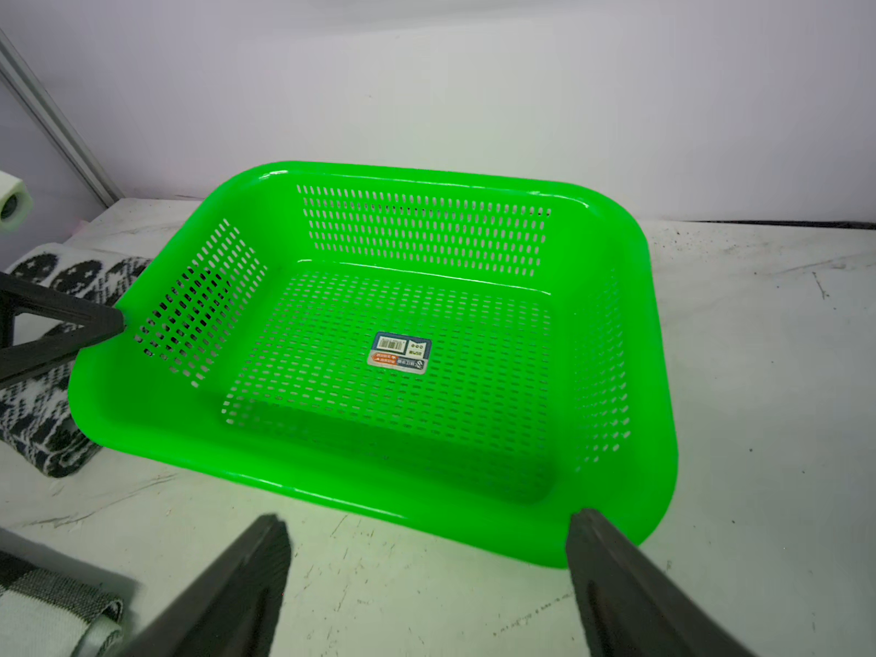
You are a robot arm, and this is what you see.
- The houndstooth cloth located at column 27, row 416 — how far ahead of the fingertips along the approach axis?
A: 0.190 meters
B: 0.322 meters
- A
- Compared with the jaws, is the houndstooth cloth located at column 27, row 416 on the left or the right?
A: right
B: left
- B
- Let me know the depth of the green basket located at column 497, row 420.
A: 0.303 meters
B: 0.491 meters
C: 0.187 meters
- A
- What's the left-right separation from the fingertips to the green basket?
A: left: 0.059 meters
B: right: 0.059 meters
- B
